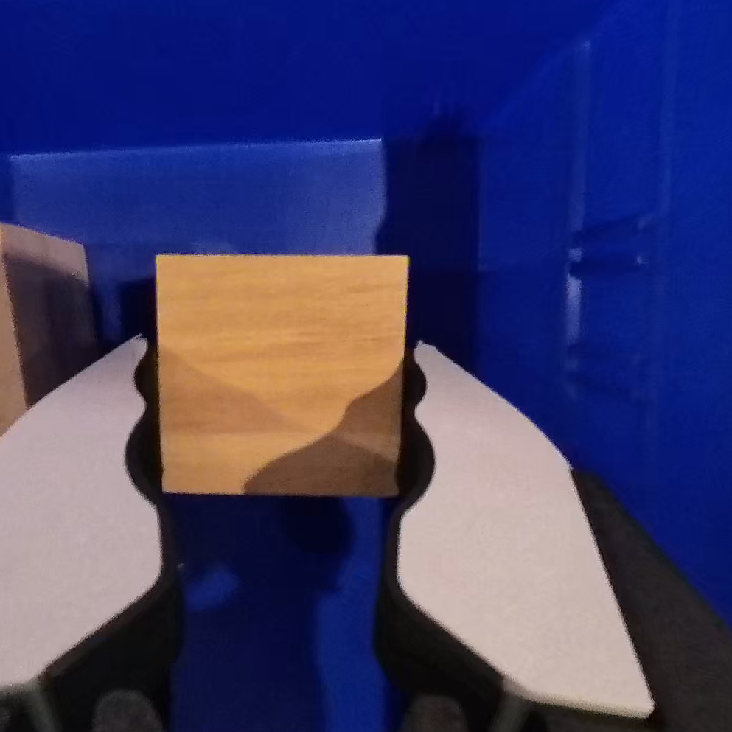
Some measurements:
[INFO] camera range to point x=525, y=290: 15 centimeters
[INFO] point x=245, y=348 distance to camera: 12 centimeters
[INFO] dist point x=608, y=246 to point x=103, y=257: 13 centimeters
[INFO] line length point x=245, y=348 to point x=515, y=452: 6 centimeters
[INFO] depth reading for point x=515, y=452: 10 centimeters
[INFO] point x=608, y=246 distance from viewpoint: 12 centimeters
